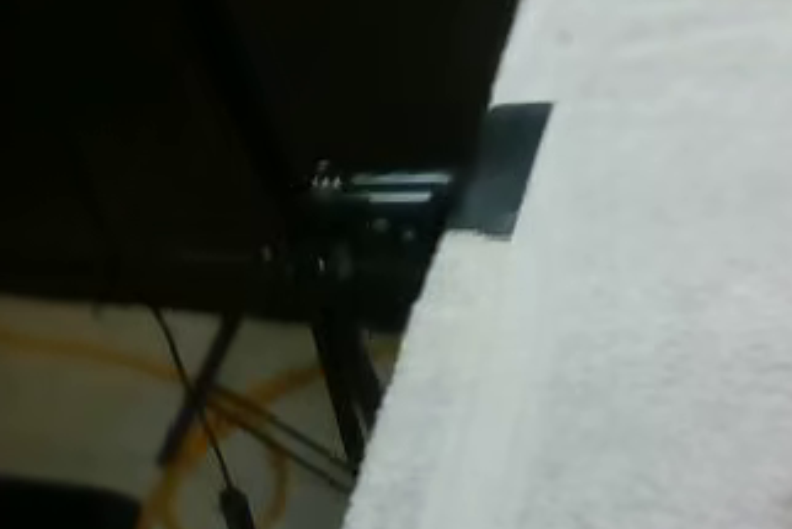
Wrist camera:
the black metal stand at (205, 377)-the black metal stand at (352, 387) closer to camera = the black metal stand at (352, 387)
